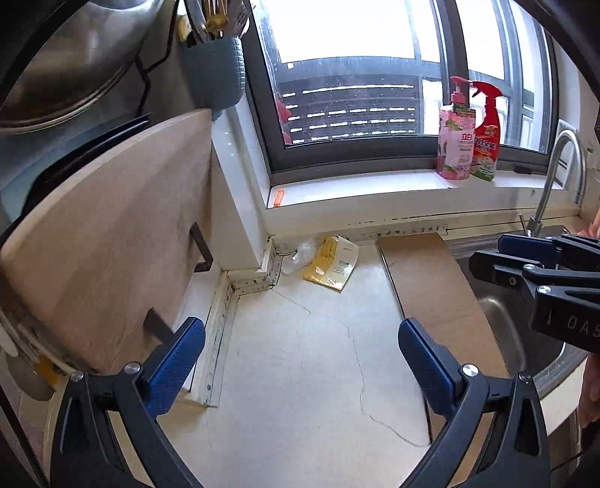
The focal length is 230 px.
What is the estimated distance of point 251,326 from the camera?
0.414 meters

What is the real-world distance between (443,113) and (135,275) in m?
0.624

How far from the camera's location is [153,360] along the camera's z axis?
70mm

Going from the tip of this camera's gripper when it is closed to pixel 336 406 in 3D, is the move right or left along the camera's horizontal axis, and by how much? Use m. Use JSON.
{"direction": "right", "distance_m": 0.055}

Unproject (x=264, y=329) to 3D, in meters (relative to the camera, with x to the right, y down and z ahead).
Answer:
(-0.063, 0.136, 0.406)

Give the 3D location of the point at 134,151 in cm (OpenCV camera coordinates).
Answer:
(-12.1, -7.6, 12.6)

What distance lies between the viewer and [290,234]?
0.530 meters

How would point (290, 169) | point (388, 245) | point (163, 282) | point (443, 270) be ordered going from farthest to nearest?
1. point (290, 169)
2. point (388, 245)
3. point (443, 270)
4. point (163, 282)

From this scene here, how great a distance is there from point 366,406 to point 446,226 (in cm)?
45.7

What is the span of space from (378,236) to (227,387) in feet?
1.464

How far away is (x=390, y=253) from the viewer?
0.470m

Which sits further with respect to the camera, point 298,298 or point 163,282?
point 298,298

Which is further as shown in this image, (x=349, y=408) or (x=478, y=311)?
(x=478, y=311)

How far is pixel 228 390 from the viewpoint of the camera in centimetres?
32.5

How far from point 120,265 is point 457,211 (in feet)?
2.120

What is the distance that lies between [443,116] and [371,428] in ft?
2.056

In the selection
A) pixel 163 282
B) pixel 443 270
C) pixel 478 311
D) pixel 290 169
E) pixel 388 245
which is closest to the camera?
pixel 163 282

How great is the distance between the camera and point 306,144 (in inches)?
21.31

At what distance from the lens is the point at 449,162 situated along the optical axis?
0.443 m

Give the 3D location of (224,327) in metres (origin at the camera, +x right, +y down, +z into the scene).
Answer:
(-0.145, 0.140, 0.418)

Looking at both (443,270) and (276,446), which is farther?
(443,270)

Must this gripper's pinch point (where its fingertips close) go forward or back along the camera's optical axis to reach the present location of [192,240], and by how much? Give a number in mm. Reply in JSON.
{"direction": "forward", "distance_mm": 169}

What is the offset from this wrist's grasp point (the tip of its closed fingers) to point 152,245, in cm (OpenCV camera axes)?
(-13.4, -4.3, 5.2)

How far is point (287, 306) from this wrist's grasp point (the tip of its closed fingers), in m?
0.311

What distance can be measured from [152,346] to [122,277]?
0.095m

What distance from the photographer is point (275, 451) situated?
0.793 ft

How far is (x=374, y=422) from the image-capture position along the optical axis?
25.2cm
